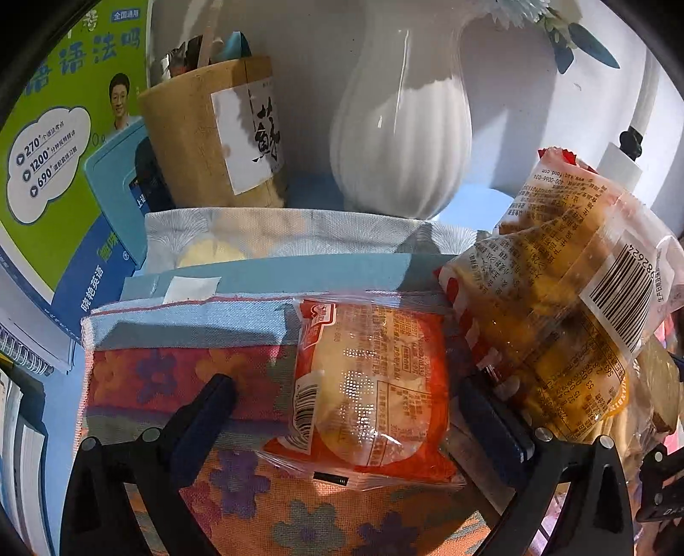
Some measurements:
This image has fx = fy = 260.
| estimated depth of point (345, 293) (cm) | 13 |
| distance from point (345, 293) to point (351, 185) (cm) | 7 |
| depth of point (486, 477) (cm) | 7 |
| point (121, 290) camera distance (cm) | 14 |
| point (220, 150)/point (294, 114) closer to camera | point (220, 150) |
| point (518, 150) depth estimate (cm) | 19 |
